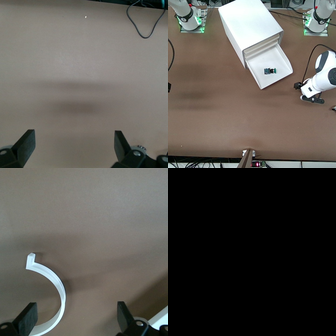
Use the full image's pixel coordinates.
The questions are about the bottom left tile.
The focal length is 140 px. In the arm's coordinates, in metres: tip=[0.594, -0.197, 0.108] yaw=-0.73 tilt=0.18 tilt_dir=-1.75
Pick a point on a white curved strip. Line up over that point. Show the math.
White curved strip: at (52, 280)
Where the gripper would land: (76, 270)
Gap right in the picture ≈ -0.045 m
Gap up in the picture ≈ -0.008 m
Picture right, in the arm's axes = (cos(yaw), sin(yaw)) = (cos(-0.73), sin(-0.73)) = (0.745, -0.667)
Picture up, in the arm's axes = (-sin(yaw), cos(yaw)) = (0.667, 0.745)
Move = gap right · picture right + gap up · picture up = -0.045 · (0.745, -0.667) + (-0.008) · (0.667, 0.745) = (-0.039, 0.024) m
Target = tip + move = (0.594, -0.197) + (-0.039, 0.024) = (0.555, -0.173) m
Length of the move = √((-0.039)² + 0.024²) = 0.046 m
Already lined up (within 0.02 m)? 0.046 ≥ 0.02, so no
